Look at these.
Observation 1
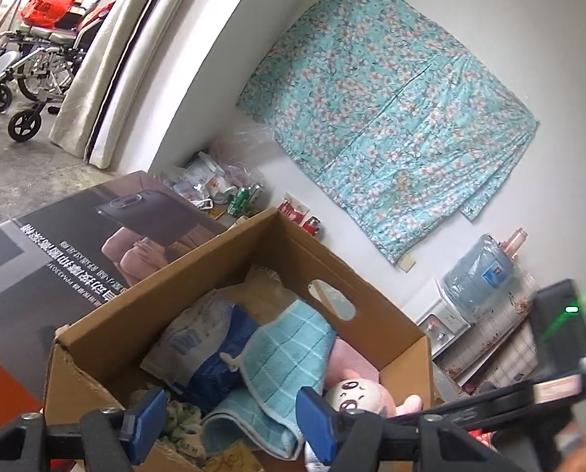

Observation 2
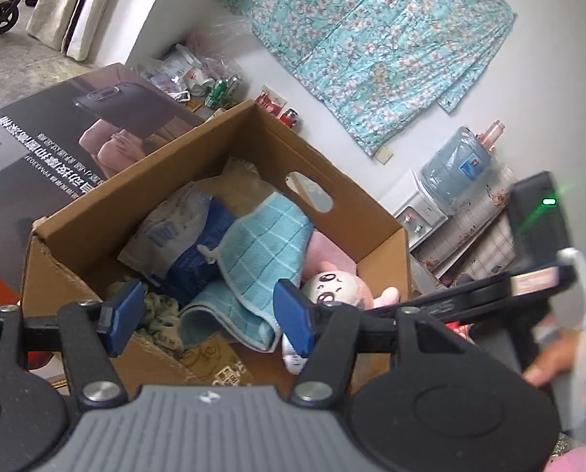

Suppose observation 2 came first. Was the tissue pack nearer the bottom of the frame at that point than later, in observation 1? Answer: No
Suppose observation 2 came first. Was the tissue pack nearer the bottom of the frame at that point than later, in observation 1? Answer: No
